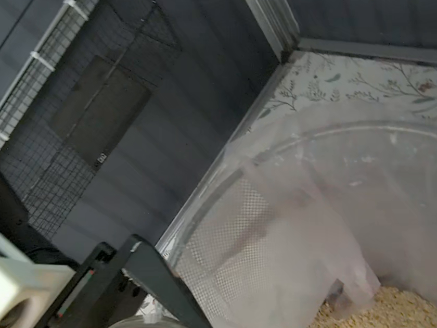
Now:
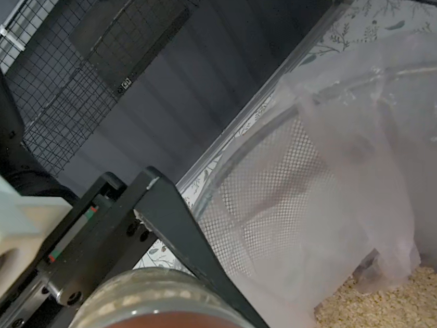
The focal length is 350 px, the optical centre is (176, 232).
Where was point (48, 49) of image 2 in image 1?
[30, 136]
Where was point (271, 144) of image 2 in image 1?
[226, 201]
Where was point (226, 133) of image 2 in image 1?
[201, 185]
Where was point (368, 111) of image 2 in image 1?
[297, 168]
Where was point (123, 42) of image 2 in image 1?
[95, 124]
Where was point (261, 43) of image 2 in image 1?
[221, 104]
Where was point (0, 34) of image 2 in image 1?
out of view
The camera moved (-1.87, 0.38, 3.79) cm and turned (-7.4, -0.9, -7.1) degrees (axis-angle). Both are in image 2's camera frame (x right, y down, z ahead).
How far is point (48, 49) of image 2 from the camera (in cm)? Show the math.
Match in image 1: (30, 136)
Lens distortion: small, but non-square pixels can throw off triangulation
Estimated depth ≈ 51.3 cm
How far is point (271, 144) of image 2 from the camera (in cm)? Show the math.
Match in image 1: (226, 201)
Lens distortion: small, but non-square pixels can throw off triangulation
Estimated depth ≈ 27.4 cm
